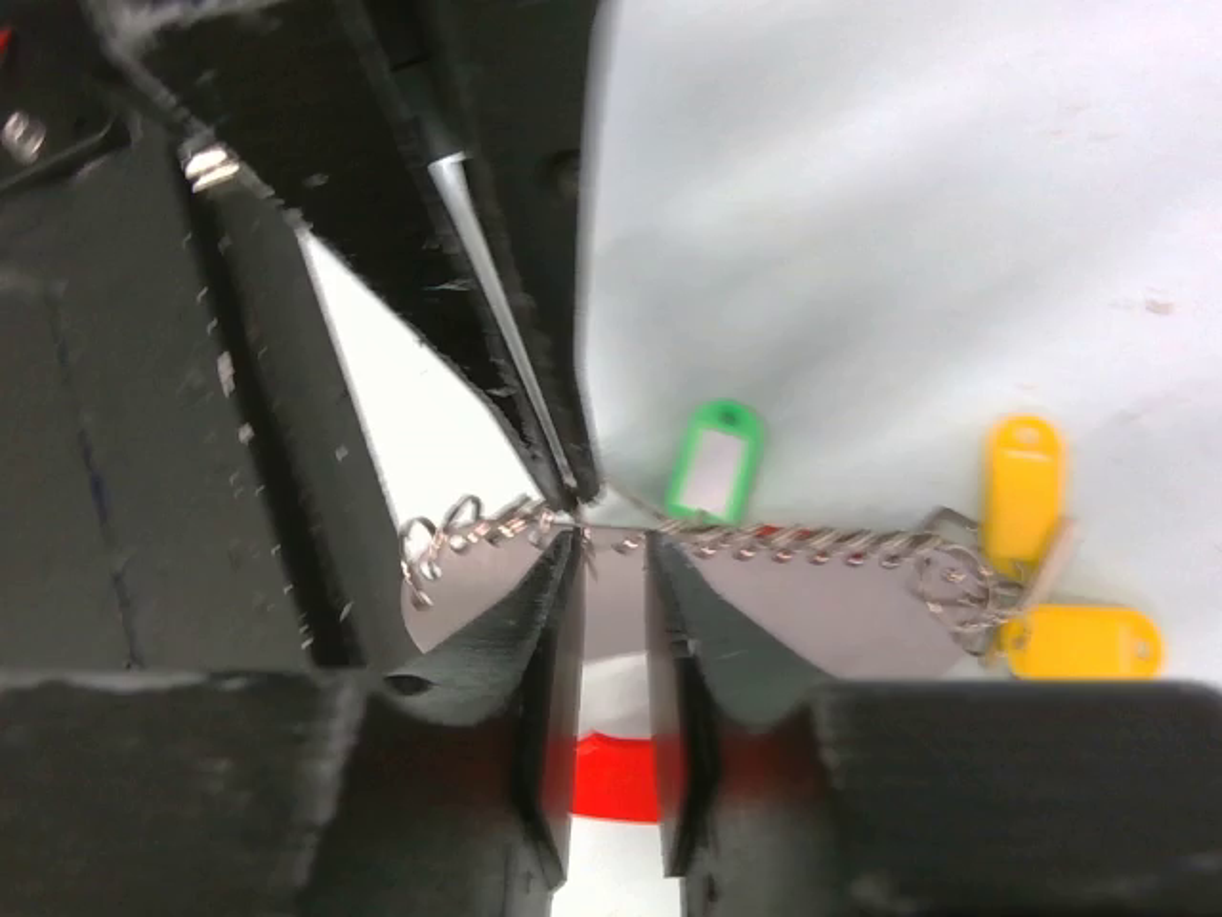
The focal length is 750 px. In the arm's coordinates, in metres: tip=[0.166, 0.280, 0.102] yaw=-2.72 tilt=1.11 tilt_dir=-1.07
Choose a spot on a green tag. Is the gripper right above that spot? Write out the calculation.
Green tag: pixel (718, 457)
Where the gripper would land: (662, 577)
Gap right in the picture ≈ 0.020 m
Gap up in the picture ≈ 0.036 m
Picture right, in the arm's axes = (cos(yaw), sin(yaw)) = (cos(-2.72), sin(-2.72)) = (-0.912, -0.409)
Picture up, in the arm's axes = (-sin(yaw), cos(yaw)) = (0.409, -0.912)
Move = gap right × picture right + gap up × picture up = 0.020 × (-0.912, -0.409) + 0.036 × (0.409, -0.912) = (-0.004, -0.041) m
Goal = tip + move = (0.166, 0.280) + (-0.004, -0.041) = (0.162, 0.239) m
Length of the move = √((-0.004)² + (-0.041)²) = 0.041 m
Lined up (within 0.02 m)? 0.041 ≥ 0.02, so no
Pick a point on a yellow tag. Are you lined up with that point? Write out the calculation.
Yellow tag: pixel (1062, 640)
Where the gripper would land: (662, 577)
Gap right in the picture ≈ 0.113 m
Gap up in the picture ≈ -0.020 m
Picture right, in the arm's axes = (cos(yaw), sin(yaw)) = (cos(-2.72), sin(-2.72)) = (-0.912, -0.409)
Picture up, in the arm's axes = (-sin(yaw), cos(yaw)) = (0.409, -0.912)
Move = gap right × picture right + gap up × picture up = 0.113 × (-0.912, -0.409) + (-0.020) × (0.409, -0.912) = (-0.111, -0.028) m
Goal = tip + move = (0.166, 0.280) + (-0.111, -0.028) = (0.055, 0.252) m
Length of the move = √((-0.111)² + (-0.028)²) = 0.114 m
Lined up (within 0.02 m)? 0.114 ≥ 0.02, so no
